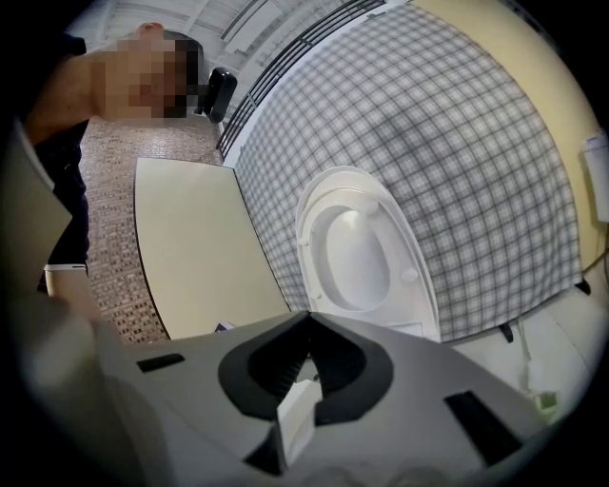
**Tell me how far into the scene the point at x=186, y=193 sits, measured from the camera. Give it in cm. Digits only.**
79.3

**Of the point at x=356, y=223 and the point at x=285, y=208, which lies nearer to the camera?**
point at x=356, y=223

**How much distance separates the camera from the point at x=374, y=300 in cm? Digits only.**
39.1

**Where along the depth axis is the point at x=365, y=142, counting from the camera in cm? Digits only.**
46.4

